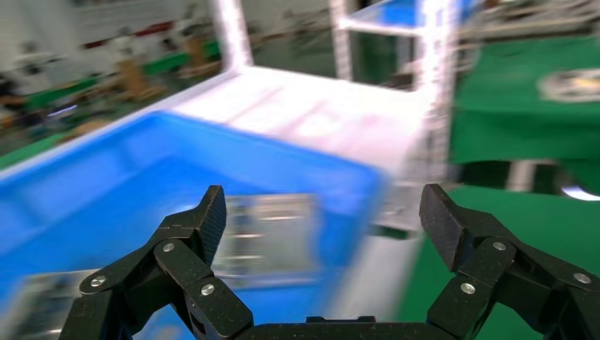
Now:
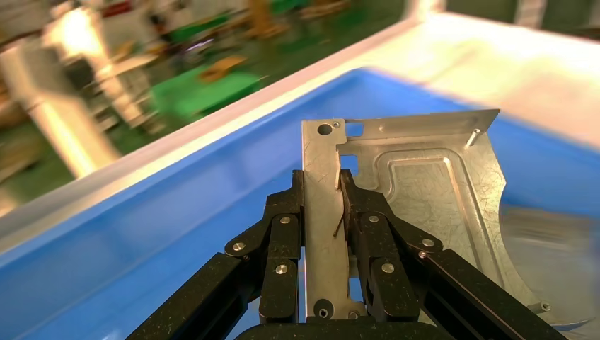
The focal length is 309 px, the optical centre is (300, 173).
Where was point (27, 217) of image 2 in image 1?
out of view
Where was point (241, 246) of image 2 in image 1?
on the gripper
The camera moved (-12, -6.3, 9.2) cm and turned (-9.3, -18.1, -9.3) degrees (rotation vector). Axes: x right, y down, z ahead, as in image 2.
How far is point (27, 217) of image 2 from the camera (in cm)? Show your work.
Same point in image 1: out of view, so can't triangulate
Depth by eye ≈ 35.8 cm
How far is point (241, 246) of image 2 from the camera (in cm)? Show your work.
Same point in image 1: it moves with the camera, so can't triangulate
Depth by eye ≈ 10.9 cm
